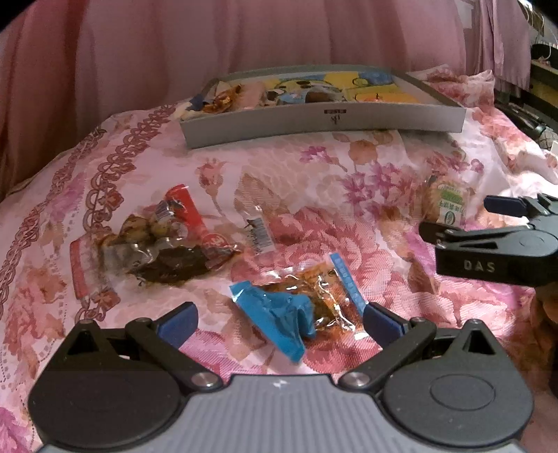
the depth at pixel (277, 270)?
20.3 cm.
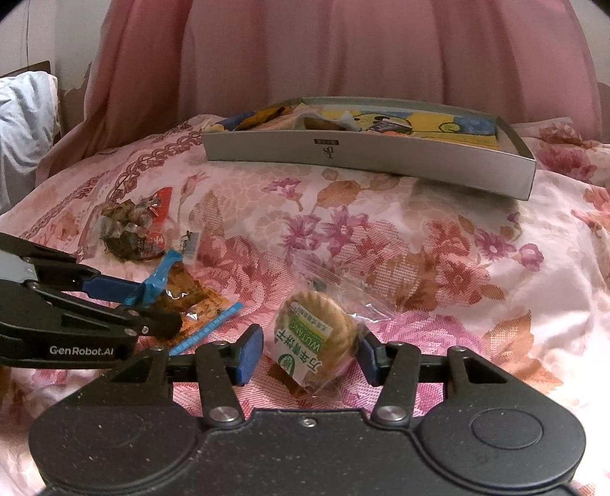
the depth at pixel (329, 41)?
45.4 cm.
